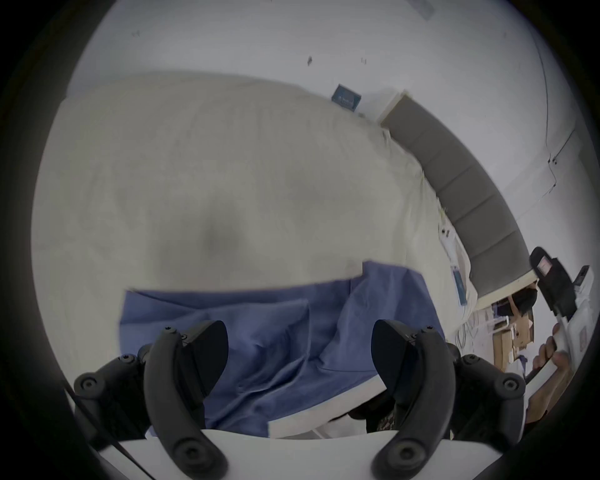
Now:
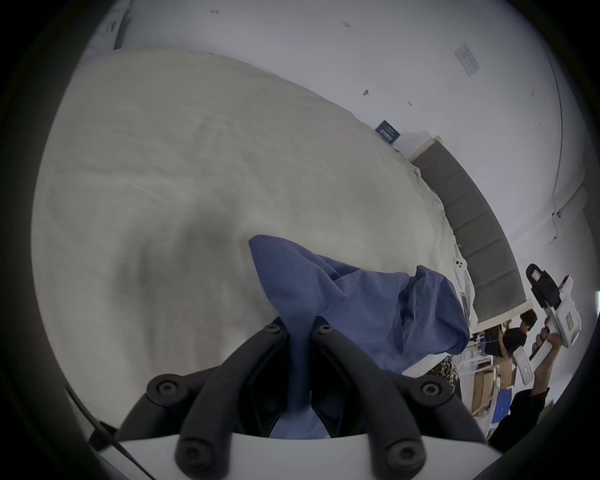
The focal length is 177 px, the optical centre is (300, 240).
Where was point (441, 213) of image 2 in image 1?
[418, 175]
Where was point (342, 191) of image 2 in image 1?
[225, 189]
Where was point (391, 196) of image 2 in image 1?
[324, 169]
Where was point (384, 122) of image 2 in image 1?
[340, 86]
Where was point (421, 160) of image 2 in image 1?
[391, 120]
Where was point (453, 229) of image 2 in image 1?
[436, 191]
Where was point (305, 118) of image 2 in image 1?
[207, 113]
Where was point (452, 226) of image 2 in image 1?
[435, 187]
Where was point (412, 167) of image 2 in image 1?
[379, 130]
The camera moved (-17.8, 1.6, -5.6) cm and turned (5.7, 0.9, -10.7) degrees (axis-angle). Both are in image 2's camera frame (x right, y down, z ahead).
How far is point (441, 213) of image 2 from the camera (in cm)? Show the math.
Match in image 1: (418, 175)
Lens distortion: too large to triangulate
Depth ≈ 74.0 cm
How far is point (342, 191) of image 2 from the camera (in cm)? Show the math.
Match in image 1: (225, 189)
Lens distortion: too large to triangulate
Depth ≈ 30.5 cm
